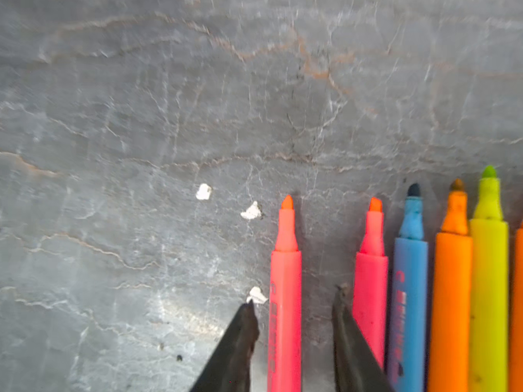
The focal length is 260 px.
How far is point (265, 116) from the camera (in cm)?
15.3
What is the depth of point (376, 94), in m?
0.151
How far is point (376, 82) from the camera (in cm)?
15.2
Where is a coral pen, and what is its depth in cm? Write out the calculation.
Pixel: (286, 268)
Edge pixels: (270, 302), (301, 302)
Apparent size = 301 − 270 = 31 px
Actual size ≈ 1.5 cm
Depth = focal length × actual size ÷ apparent size = 260 × 1.5 ÷ 31 = 12.6 cm
